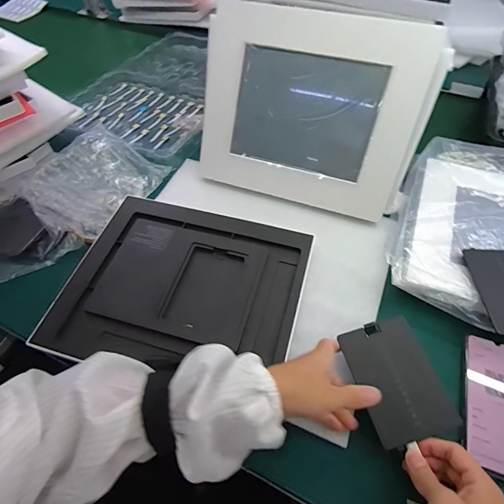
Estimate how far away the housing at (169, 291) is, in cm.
44.5
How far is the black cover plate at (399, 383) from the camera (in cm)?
36.0
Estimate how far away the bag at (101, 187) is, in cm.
54.0
